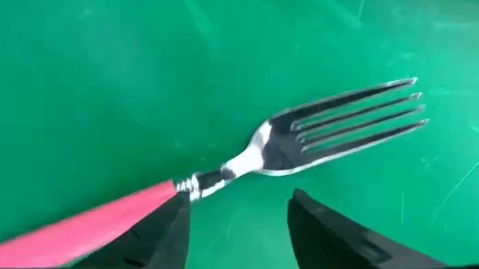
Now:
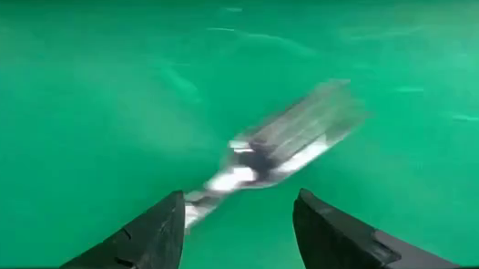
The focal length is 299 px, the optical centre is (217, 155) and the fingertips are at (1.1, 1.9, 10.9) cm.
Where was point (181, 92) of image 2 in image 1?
[205, 36]
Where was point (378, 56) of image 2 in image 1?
[437, 48]
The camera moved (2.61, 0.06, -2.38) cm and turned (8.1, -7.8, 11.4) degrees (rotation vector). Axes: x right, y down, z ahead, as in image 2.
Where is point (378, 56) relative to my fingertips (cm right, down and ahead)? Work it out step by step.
Same point in image 1: (437, 48)
Lens distortion: small
Without the rotation = (437, 48) rotated by (-8.1, 7.8, -11.4) degrees = (468, 37)
Shift in x = 468 - 378 = 90 px
Pixels from centre = 468 - 217 = 251 px
Depth = (focal length * move right - pixels from centre * move ahead) / shift = (299 * 2.61 - 251 * (-2.38)) / 90 = (780.39 - (-597.38)) / 90 = 1377.77 / 90 = 15.3 cm
Right of the camera = (x - centre x) * depth / focal length = (378 - 217) * 15.3 / 299 = 8.2 cm
Down from the camera = (y - centre y) * depth / focal length = (56 - 155) * 15.3 / 299 = -5.1 cm
From the fingertips = (right, down, depth) - fingertips = (8.2, -5.1, 15.3) - (1.1, 1.9, 10.9) = (7.1, -7.0, 4.4) cm
Between the fingers? no
